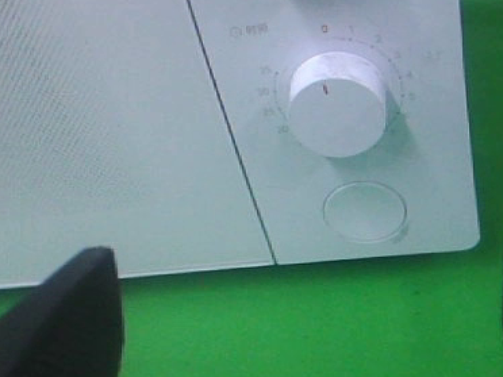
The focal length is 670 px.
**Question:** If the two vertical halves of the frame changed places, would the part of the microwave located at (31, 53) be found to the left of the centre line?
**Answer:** no

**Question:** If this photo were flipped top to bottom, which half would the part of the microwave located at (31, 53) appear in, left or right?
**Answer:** left

